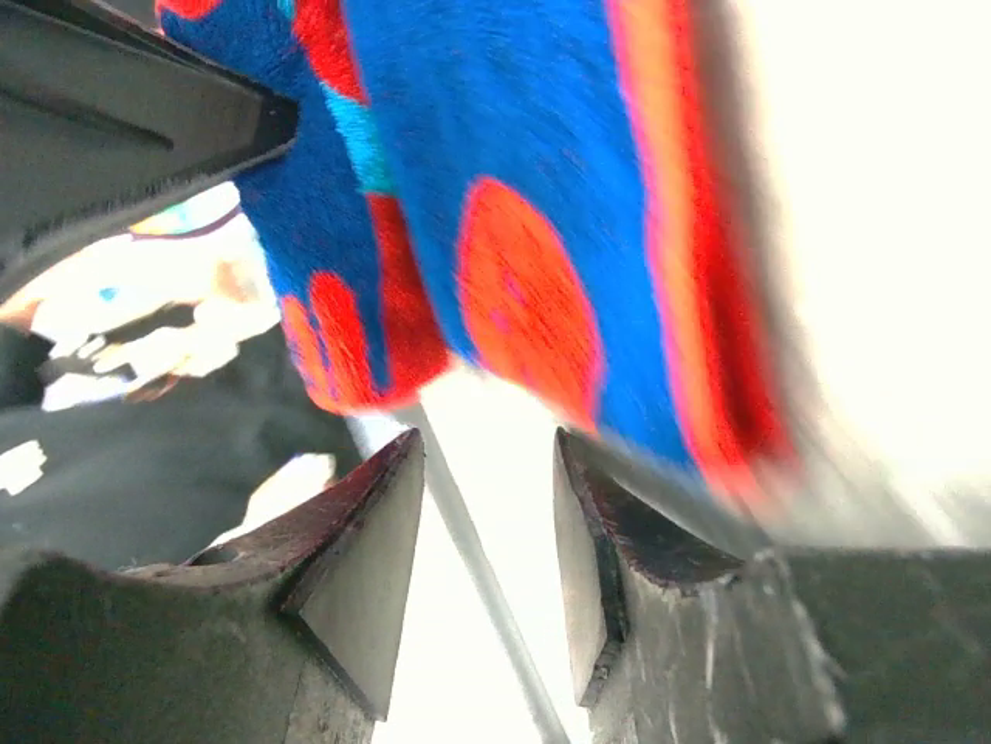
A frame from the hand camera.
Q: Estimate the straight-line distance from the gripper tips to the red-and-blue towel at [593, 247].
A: About 6.8 cm from the red-and-blue towel.
